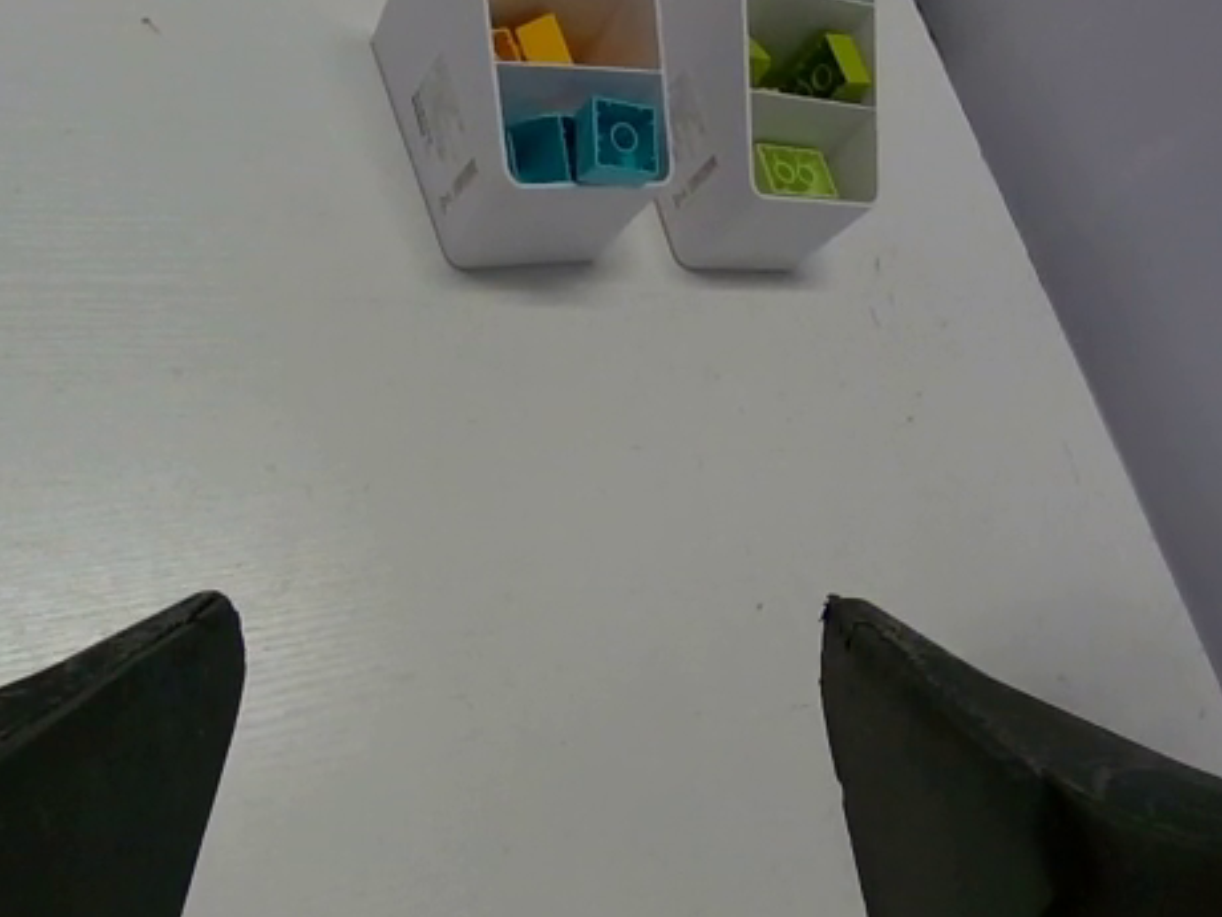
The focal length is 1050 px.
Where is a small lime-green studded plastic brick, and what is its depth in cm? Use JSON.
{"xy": [830, 67], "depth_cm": 55.9}
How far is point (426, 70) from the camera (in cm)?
49.0
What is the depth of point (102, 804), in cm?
10.5
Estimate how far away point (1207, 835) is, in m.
0.064
